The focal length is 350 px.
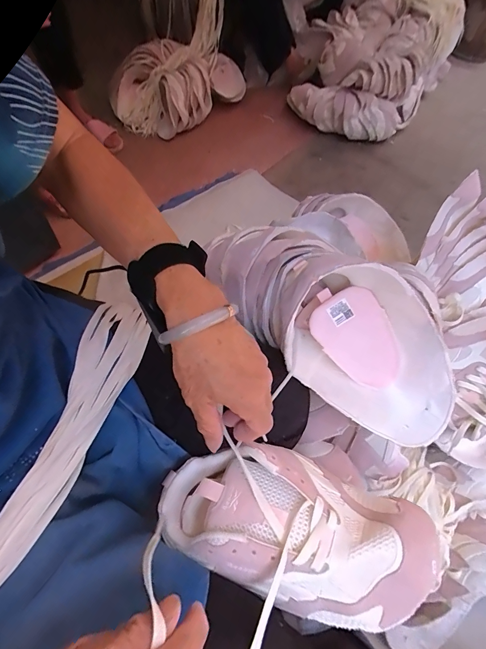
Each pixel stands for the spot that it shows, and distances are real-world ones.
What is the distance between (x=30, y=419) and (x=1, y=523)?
3.12 inches

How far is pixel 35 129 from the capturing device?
252 millimetres

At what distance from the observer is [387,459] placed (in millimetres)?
503

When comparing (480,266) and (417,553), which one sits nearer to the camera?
(417,553)

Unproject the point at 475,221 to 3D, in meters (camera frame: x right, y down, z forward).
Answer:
(0.352, -0.156, 0.533)

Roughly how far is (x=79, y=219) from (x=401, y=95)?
1.573 meters

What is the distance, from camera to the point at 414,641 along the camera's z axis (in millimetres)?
548

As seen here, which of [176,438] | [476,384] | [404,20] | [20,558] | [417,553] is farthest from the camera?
[404,20]

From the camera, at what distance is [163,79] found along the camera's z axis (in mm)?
1299

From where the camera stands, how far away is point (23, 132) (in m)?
0.244

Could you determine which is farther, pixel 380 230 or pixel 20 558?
pixel 380 230

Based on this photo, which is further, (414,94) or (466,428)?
(414,94)

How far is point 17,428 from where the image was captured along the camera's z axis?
29.9 centimetres

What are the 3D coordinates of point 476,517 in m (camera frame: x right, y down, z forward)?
(0.359, 0.297, 0.540)

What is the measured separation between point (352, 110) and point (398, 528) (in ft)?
4.653

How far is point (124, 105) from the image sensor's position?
4.351 feet

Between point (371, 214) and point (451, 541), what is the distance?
60.0cm

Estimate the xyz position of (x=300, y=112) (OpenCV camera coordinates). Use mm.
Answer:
(233, -854, 1419)

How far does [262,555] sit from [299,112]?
61.39 inches

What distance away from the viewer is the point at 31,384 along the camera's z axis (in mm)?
320

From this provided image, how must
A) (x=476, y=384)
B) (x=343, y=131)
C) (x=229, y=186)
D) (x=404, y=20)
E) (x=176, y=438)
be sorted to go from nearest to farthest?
1. (x=176, y=438)
2. (x=476, y=384)
3. (x=229, y=186)
4. (x=343, y=131)
5. (x=404, y=20)

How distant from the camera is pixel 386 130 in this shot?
1.322 meters

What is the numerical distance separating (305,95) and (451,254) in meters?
1.148
